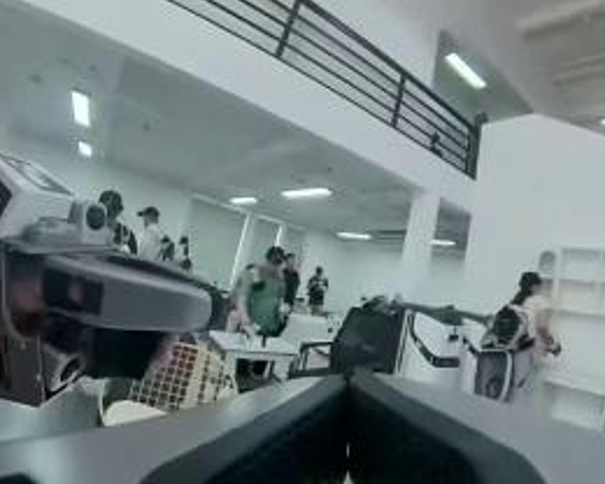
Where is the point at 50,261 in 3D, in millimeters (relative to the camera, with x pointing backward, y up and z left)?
(-193, -15, 153)

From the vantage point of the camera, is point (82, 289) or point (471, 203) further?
point (471, 203)

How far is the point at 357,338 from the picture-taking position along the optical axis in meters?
2.901

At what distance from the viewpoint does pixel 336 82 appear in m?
3.075

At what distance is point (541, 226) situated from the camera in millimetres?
3106

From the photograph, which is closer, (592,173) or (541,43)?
(592,173)

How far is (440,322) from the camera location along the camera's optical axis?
292.3 centimetres

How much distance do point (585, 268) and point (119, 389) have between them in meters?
3.690

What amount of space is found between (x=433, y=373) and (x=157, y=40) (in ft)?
11.107

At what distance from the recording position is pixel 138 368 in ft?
0.813

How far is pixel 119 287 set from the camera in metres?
0.198

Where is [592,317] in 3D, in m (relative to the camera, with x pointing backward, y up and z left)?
(-2.599, -0.775, -2.638)

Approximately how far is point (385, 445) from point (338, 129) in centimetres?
305.7

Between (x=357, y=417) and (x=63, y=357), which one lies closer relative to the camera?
(x=357, y=417)

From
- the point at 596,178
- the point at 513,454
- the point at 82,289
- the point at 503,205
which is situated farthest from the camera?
the point at 503,205

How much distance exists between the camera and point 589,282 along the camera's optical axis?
8.742 feet

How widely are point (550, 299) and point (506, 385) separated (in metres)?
1.275

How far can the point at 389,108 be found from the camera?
341.7 centimetres

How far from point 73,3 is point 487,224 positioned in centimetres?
419.1

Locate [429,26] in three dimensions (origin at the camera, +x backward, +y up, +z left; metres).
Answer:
(-3.703, 2.692, -1.547)

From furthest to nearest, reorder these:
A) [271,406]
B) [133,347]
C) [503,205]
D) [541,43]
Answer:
[541,43] → [503,205] → [133,347] → [271,406]

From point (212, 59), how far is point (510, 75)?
14.730ft

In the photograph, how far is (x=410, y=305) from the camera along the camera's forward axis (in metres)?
3.118
